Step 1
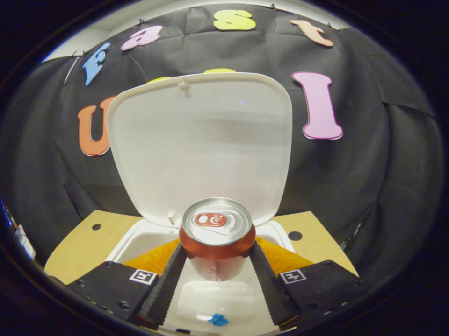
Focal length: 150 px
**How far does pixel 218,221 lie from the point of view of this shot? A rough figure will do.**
11 centimeters.

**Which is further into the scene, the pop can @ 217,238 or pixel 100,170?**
Pixel 100,170.

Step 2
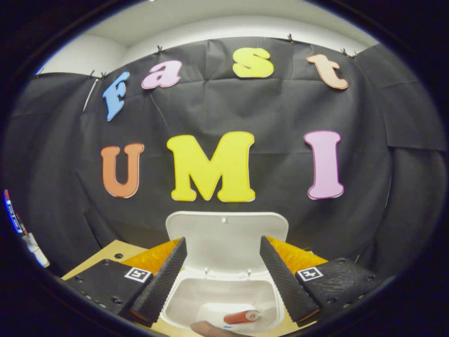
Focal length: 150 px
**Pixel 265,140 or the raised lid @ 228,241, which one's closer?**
The raised lid @ 228,241.

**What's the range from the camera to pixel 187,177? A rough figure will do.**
58 centimeters.

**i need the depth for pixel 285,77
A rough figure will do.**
51 centimeters.

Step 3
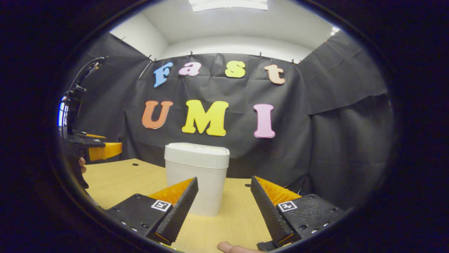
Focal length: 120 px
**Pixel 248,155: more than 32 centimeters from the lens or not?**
Yes.

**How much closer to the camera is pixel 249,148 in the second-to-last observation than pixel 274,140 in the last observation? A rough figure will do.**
25 centimeters.

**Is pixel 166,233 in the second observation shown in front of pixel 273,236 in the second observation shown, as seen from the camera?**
No.

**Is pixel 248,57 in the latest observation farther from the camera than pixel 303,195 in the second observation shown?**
Yes.

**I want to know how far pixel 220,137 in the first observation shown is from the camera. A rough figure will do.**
14 centimeters.

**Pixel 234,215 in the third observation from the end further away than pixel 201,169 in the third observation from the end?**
No.

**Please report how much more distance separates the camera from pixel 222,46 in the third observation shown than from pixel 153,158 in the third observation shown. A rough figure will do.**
20 centimeters.

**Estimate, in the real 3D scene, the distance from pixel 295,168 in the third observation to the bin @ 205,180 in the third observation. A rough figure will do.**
81 centimeters.

